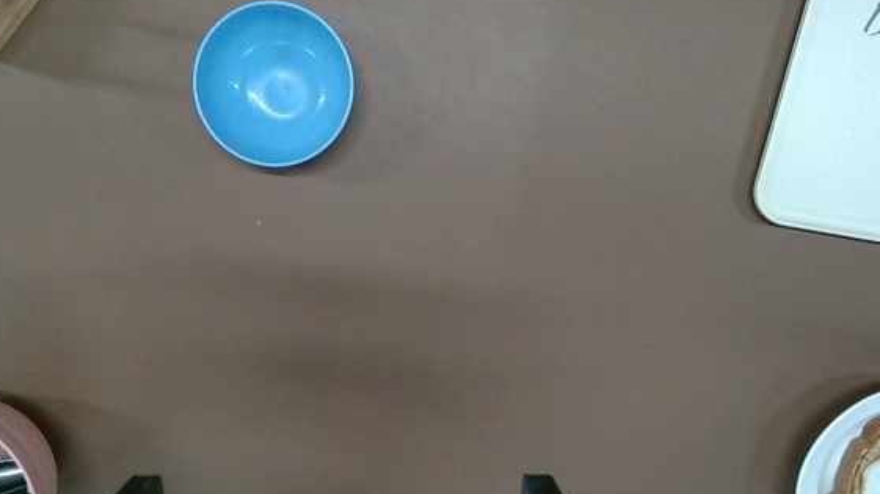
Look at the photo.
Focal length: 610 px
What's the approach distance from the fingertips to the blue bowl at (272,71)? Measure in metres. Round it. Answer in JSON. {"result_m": 0.39}
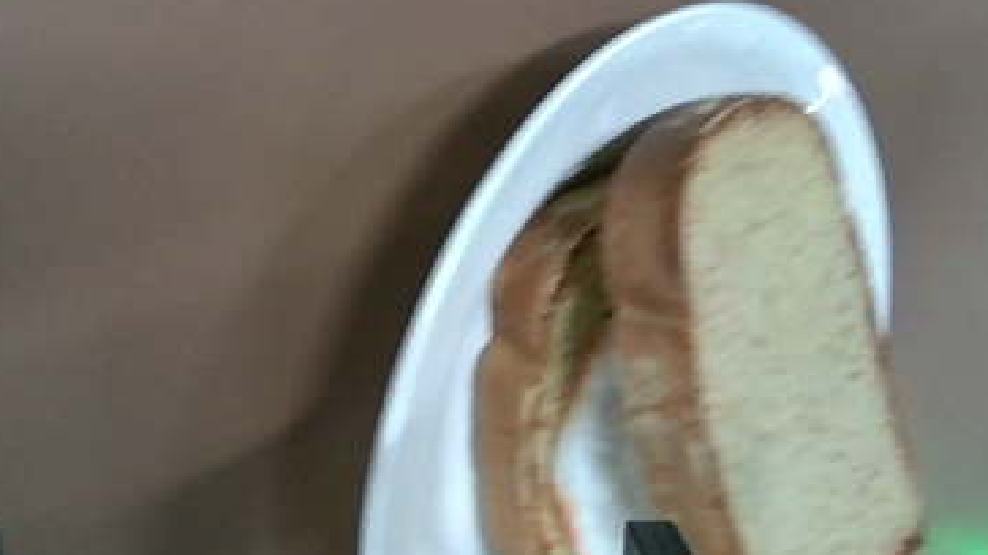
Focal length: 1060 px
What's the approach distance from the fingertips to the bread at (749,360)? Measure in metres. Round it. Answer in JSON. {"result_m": 0.07}
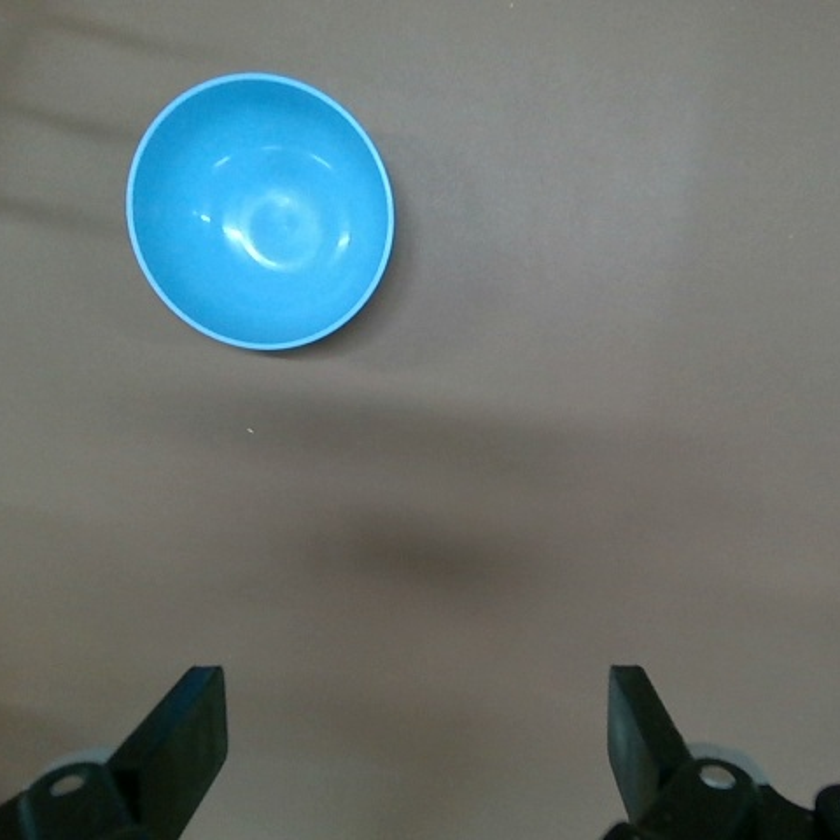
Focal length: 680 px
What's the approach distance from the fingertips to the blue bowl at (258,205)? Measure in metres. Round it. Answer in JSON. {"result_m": 0.23}
